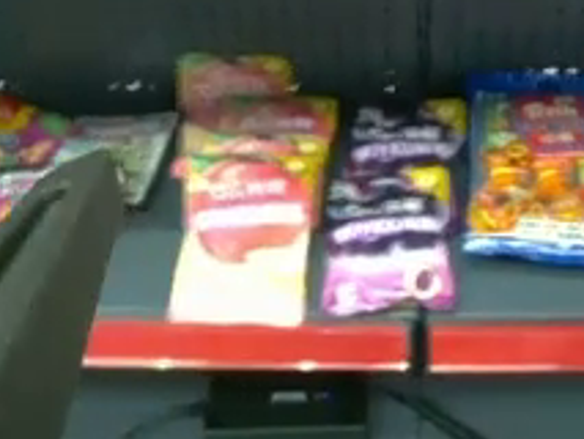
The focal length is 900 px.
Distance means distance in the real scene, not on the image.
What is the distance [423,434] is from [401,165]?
15.55 inches

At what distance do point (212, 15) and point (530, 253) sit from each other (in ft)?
1.230

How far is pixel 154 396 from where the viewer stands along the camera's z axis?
1.122m

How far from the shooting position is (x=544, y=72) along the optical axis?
0.861 meters

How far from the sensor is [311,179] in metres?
0.788

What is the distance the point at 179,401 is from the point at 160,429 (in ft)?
0.132

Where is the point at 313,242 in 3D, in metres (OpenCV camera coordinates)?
(0.019, 0.021, 0.773)

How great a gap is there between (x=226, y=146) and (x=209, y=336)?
188mm

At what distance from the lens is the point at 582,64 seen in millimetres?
860

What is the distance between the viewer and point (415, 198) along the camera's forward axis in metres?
0.783

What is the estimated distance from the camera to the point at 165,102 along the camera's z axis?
37.31 inches

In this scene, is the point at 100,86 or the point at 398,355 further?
the point at 100,86

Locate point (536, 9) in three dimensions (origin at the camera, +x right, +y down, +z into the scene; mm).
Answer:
(226, -194, 819)

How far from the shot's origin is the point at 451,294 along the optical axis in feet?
2.346

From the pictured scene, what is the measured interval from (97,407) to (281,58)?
49.8 cm

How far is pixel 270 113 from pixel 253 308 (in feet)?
0.746

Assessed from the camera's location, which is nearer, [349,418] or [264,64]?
[264,64]

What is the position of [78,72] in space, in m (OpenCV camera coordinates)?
(-0.210, -0.145, 0.930)

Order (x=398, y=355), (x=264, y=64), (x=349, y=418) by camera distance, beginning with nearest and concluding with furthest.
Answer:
(x=398, y=355), (x=264, y=64), (x=349, y=418)

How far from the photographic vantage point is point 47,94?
95.4 cm

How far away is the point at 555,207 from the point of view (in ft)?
2.433

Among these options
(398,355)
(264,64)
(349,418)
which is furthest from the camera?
(349,418)
